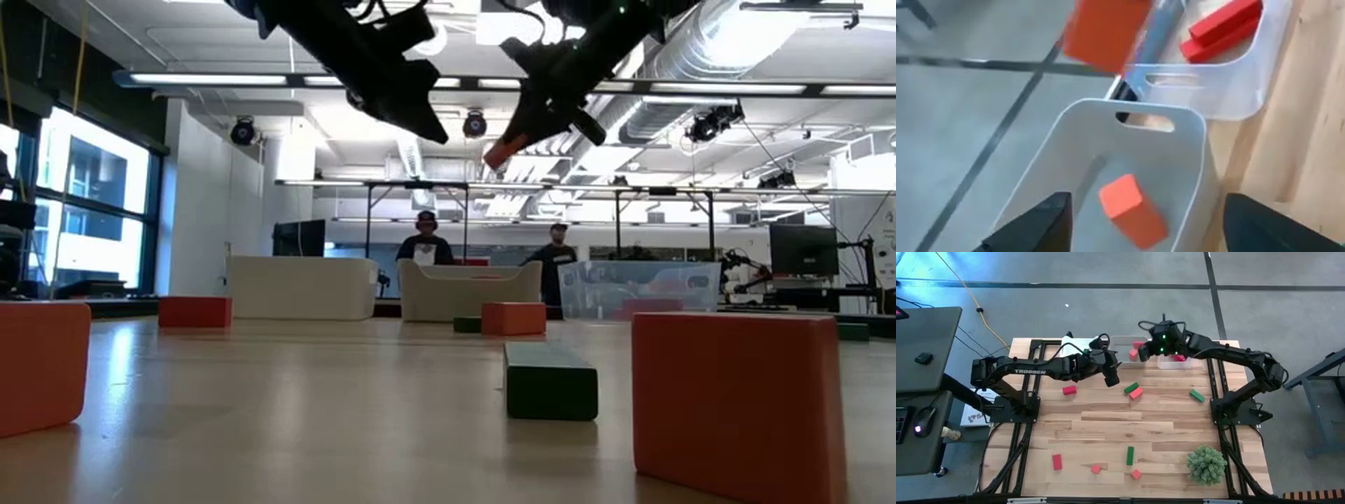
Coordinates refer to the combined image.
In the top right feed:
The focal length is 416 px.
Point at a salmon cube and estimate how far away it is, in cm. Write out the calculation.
Position in the image: (1132, 211)
Opposite edges: (1114, 225), (1149, 202)
Span in the image = sqrt((1149 - 1114)**2 + (225 - 202)**2) = 42 px
Real span ~ 3.2 cm
Distance = focal length * real span / span in the image = 416 * 3.2 / 42 = 31.7 cm
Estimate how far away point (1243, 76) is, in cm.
33.5
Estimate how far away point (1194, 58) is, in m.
0.444
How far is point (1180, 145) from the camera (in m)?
0.345
